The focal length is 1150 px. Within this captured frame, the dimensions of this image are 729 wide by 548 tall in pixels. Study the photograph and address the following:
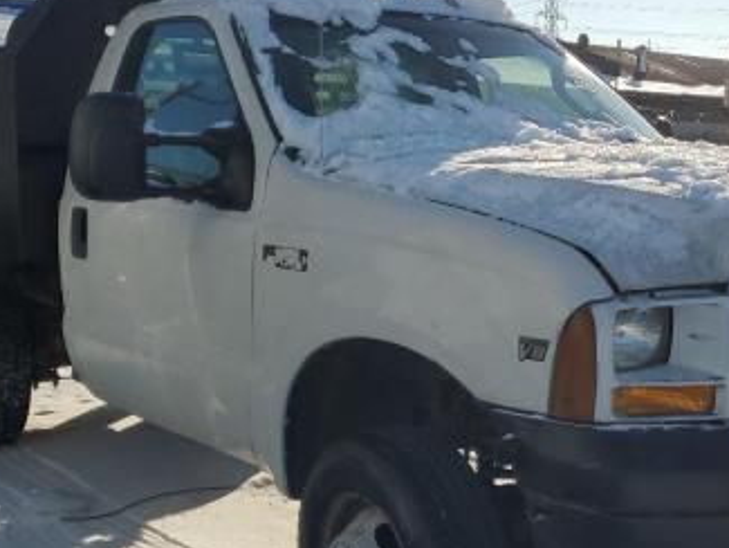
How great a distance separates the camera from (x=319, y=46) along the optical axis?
3920 millimetres

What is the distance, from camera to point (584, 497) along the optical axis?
7.95ft

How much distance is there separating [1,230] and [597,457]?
3.35m

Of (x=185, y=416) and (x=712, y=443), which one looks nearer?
(x=712, y=443)

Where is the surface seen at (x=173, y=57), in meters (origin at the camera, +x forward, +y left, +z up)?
(4.26, 0.69, 0.79)

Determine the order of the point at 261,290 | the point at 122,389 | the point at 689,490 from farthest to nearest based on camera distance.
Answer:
the point at 122,389, the point at 261,290, the point at 689,490

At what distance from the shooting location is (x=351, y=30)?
13.3 feet

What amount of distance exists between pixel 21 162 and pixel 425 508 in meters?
2.89

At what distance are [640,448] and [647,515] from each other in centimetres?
14

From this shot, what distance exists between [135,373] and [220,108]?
3.46 feet

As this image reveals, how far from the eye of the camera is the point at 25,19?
510 cm

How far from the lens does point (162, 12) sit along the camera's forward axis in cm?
430

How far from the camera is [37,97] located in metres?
4.98

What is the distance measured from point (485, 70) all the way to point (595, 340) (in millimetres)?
1984

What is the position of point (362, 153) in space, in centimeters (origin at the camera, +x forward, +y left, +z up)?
(347, 1, 36)

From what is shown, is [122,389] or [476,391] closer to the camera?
[476,391]

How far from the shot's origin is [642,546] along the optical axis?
2395mm

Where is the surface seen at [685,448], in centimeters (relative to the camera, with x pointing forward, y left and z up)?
(242, -69, -37)

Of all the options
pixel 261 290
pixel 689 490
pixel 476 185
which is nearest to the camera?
pixel 689 490

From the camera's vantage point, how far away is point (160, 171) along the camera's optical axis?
4.07 metres

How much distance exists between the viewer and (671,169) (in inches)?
118

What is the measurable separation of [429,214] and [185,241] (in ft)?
4.14

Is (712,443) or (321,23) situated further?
(321,23)
